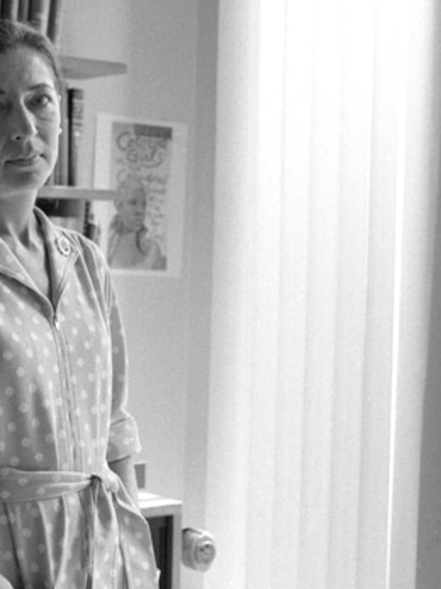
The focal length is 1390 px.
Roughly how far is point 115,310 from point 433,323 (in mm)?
1983

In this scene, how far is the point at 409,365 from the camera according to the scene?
12.7 ft

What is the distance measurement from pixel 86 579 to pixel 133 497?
19cm

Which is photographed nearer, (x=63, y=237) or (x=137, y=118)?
(x=63, y=237)

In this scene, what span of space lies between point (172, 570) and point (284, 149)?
1.34m

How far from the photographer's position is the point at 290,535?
3.97 meters

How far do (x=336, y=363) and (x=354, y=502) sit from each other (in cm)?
39

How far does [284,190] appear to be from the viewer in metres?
3.97

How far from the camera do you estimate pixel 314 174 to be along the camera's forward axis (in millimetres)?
3937

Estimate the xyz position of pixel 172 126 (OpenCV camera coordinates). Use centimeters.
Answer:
(-14, -48, 402)

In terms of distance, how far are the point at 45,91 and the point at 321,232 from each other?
202 centimetres

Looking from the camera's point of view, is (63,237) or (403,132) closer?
(63,237)

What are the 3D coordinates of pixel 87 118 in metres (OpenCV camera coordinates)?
(-0.36, -0.48, 3.83)

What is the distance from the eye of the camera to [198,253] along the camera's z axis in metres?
4.07

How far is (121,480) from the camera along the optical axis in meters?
2.08

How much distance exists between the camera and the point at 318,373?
392 centimetres

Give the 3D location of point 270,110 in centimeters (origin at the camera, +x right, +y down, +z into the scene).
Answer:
(14, -53, 403)

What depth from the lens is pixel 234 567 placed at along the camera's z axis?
159 inches

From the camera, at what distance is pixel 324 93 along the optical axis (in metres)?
3.91

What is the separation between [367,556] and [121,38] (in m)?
1.60

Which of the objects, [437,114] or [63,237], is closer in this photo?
[63,237]
